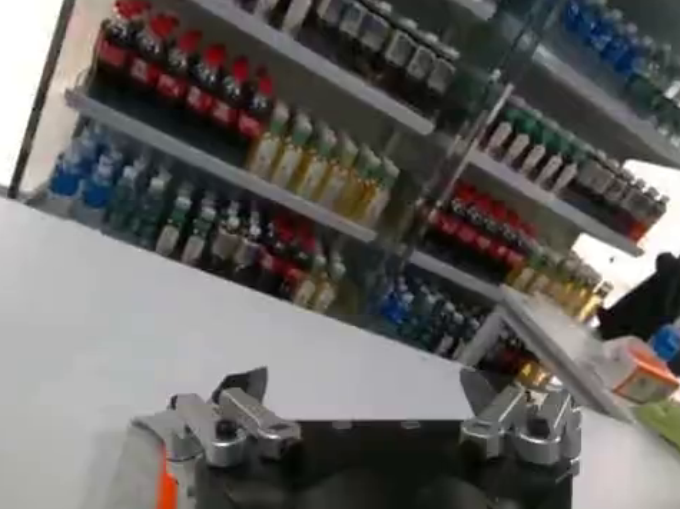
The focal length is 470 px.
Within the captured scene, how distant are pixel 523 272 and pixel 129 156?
1330 millimetres

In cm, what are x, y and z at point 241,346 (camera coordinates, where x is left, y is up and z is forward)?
(10.1, -9.5, 48.3)

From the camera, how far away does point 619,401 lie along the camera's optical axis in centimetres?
102.5

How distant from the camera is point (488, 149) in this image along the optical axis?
1.469 meters

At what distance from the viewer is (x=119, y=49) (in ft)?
3.725

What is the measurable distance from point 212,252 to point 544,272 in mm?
1133

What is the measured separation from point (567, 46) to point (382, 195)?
71.5cm

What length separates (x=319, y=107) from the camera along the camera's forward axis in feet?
5.299

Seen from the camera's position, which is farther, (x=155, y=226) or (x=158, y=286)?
(x=155, y=226)

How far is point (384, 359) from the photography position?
61.6 centimetres

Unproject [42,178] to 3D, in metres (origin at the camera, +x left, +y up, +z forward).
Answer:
(0.777, 0.199, 1.227)

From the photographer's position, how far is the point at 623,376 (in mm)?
1055

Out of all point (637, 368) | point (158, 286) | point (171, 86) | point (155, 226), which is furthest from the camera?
point (155, 226)

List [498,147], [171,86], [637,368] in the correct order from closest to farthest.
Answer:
[637,368]
[171,86]
[498,147]

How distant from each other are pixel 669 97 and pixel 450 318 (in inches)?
40.31

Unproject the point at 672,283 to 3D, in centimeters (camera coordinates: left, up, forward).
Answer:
(-103.6, -9.2, 146.2)

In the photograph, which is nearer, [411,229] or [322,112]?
[411,229]

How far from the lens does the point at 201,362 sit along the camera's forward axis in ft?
1.411

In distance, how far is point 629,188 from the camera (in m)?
1.629

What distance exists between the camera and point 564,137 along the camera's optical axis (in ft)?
4.945

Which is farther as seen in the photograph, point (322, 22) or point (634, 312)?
point (634, 312)

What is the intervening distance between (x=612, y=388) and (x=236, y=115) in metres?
1.131

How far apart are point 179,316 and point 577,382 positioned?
3.221ft
